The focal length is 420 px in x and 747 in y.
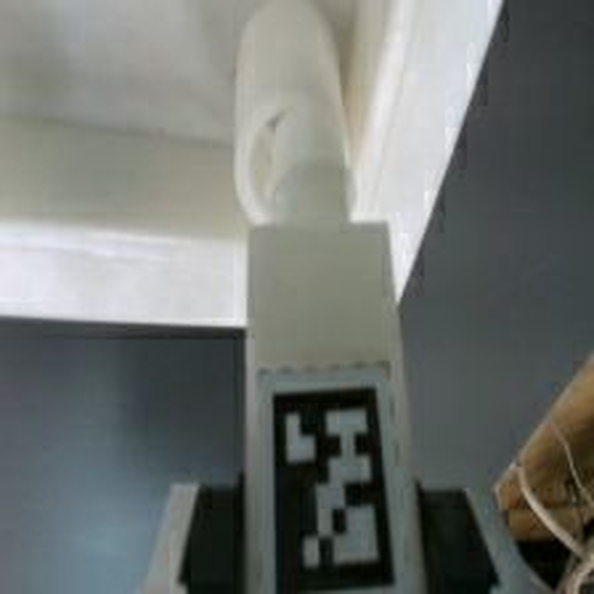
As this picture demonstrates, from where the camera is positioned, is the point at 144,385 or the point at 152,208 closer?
the point at 152,208

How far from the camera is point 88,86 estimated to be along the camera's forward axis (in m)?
0.130

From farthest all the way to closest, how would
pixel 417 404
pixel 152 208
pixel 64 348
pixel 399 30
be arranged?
pixel 417 404, pixel 64 348, pixel 152 208, pixel 399 30

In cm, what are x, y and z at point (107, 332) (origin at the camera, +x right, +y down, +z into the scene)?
(-9.0, 1.1, 19.5)

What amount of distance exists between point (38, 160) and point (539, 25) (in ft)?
0.529

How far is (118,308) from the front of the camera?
13.9 centimetres

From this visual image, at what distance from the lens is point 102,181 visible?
0.423ft

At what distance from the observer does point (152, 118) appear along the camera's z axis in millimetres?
137

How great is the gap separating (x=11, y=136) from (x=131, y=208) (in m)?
0.039

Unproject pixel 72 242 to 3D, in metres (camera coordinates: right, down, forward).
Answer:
(-0.067, -0.008, 0.124)

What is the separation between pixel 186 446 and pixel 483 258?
175mm

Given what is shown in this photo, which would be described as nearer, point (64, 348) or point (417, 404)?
point (64, 348)

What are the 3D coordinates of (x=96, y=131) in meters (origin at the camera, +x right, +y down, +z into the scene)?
(-0.066, -0.029, 0.136)

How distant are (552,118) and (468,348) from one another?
8.8 centimetres

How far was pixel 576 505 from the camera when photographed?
94.10 inches

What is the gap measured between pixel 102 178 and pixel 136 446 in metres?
0.140

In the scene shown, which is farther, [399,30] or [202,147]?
[202,147]

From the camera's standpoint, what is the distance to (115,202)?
5.01 inches

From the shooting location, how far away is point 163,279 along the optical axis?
136 mm

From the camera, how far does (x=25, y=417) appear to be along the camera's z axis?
0.221 metres

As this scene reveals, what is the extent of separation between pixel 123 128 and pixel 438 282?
140 mm

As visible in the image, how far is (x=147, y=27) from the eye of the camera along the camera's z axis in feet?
0.406

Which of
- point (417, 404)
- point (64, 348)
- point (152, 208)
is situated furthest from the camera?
point (417, 404)
